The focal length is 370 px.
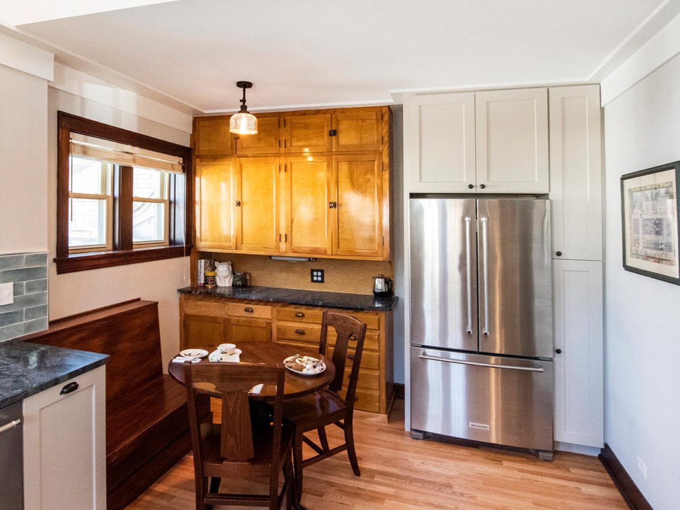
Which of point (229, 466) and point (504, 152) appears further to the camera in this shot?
point (504, 152)

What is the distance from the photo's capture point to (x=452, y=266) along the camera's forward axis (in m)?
2.63

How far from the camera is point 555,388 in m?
2.52

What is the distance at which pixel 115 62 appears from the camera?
96.7 inches

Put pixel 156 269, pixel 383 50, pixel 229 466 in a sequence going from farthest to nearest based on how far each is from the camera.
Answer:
1. pixel 156 269
2. pixel 383 50
3. pixel 229 466

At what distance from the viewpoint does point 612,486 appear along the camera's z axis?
2.20 m

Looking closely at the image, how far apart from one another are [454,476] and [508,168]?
2.12 m

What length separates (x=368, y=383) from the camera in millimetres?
3114

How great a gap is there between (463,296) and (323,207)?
1427mm

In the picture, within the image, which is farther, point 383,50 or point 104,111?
point 104,111

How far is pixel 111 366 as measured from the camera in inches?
104

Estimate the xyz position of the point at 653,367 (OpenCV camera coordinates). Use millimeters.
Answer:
(1679, 600, 1887)

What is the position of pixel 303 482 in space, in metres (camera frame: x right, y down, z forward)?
(-0.22, 1.41, 2.33)

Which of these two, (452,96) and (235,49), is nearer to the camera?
(235,49)

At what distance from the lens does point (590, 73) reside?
237 centimetres

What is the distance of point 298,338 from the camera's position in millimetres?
3257

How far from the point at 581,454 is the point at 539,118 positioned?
2403 mm

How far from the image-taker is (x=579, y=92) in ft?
8.11

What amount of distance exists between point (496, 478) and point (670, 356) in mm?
1266

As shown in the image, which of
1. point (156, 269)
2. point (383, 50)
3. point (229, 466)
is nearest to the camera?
point (229, 466)

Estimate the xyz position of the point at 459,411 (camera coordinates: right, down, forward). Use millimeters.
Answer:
(881, 1142, 2664)

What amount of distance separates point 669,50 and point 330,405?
2.57 metres

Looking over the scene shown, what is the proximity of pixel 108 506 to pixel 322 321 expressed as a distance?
1.54 m
